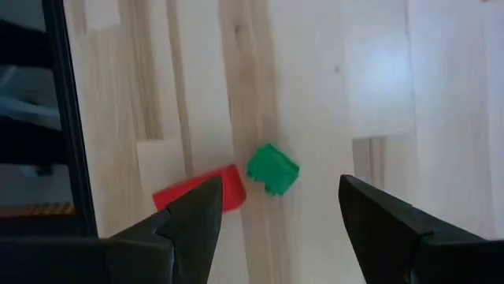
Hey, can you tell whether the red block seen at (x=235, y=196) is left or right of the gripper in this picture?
Left.
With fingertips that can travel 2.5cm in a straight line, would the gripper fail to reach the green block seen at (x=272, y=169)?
Yes.
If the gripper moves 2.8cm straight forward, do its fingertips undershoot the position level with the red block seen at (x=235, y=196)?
Yes.
